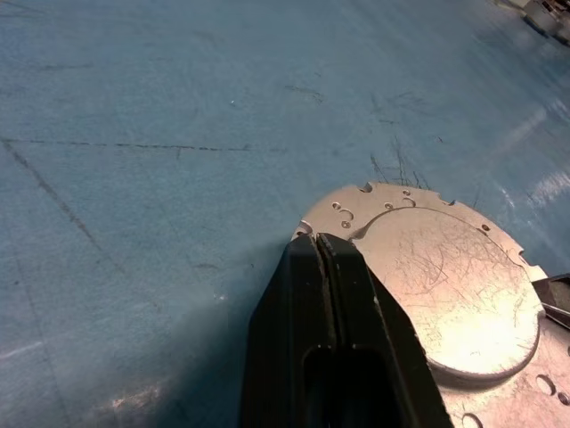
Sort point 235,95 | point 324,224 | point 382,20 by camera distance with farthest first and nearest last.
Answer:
1. point 382,20
2. point 235,95
3. point 324,224

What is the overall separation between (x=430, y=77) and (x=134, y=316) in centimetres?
29.9

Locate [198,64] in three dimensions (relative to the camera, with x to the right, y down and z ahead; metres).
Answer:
(-0.044, -0.079, 0.184)

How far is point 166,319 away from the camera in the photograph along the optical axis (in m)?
0.109

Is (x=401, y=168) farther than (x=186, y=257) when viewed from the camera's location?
Yes

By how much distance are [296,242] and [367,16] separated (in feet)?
1.014

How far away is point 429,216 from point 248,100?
114 mm

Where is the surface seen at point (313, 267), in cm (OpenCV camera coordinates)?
(0.7, 1.2, 7.6)

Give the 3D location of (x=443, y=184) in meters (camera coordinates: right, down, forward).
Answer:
(0.100, -0.018, 0.214)

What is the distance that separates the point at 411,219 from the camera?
0.119 m

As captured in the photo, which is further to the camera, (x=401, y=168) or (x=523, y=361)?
(x=401, y=168)

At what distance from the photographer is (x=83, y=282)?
105 mm

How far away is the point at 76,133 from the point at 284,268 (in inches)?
4.10

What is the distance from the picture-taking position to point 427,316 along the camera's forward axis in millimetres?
99

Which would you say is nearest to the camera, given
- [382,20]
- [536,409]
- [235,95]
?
[536,409]

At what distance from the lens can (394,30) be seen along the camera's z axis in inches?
12.91

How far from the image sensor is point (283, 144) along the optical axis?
179mm

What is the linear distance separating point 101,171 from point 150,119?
35 mm

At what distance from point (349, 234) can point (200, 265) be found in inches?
2.10

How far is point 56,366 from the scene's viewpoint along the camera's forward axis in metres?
0.091

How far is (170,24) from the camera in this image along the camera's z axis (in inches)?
7.60

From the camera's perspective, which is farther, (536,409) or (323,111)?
(323,111)

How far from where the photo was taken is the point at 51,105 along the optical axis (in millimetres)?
135
